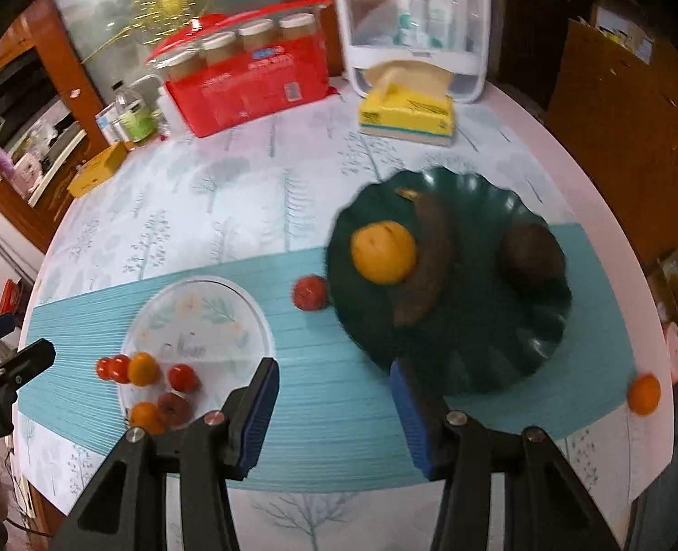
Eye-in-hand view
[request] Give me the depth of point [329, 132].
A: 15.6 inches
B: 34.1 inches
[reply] A
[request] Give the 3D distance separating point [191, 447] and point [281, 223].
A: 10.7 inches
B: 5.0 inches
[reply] A
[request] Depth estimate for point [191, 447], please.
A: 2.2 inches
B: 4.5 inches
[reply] A
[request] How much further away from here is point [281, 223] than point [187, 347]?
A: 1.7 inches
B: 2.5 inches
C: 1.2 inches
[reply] B
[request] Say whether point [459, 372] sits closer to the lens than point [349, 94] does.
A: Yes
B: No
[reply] A
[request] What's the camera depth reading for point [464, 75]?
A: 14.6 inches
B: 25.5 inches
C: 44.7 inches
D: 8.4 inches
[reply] A
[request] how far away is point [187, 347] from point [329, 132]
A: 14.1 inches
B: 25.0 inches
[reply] A
